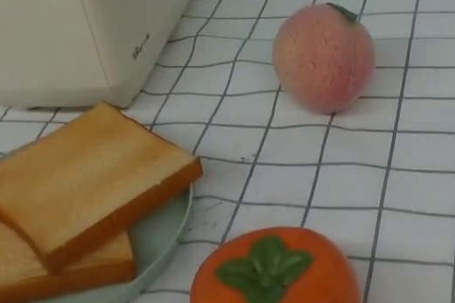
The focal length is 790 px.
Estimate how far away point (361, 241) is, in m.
0.483
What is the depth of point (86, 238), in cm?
47.7
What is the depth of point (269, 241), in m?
0.422
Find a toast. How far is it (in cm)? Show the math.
Location: (92, 178)
Edge pixels: (10, 228), (158, 136)
Span in the image = √((158 - 10)² + (228 - 136)²) = 174 px
Physical span ≈ 11.3 cm
Distance from the camera = focal length × physical span / span in the image = 790 × 11.3 / 174 = 51.3 cm
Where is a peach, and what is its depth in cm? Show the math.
Location: (321, 44)
Edge pixels: (289, 18), (359, 95)
Span in the image = √((359 - 289)² + (95 - 18)²) = 104 px
Physical span ≈ 7.4 cm
Distance from the camera = focal length × physical span / span in the image = 790 × 7.4 / 104 = 56.2 cm
